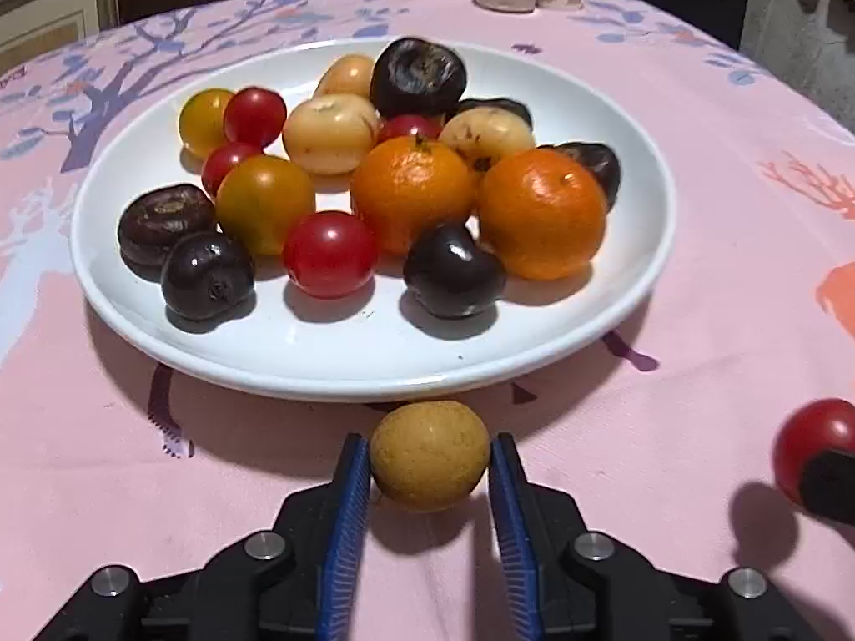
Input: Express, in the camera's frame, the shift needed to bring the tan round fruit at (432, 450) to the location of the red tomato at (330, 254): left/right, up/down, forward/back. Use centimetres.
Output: 3.2 left / 5.0 up / 5.0 forward
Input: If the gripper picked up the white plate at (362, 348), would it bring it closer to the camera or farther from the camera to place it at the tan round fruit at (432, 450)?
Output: closer
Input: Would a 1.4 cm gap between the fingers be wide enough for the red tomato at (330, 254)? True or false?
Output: False
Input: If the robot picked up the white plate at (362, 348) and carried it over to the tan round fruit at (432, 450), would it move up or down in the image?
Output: down
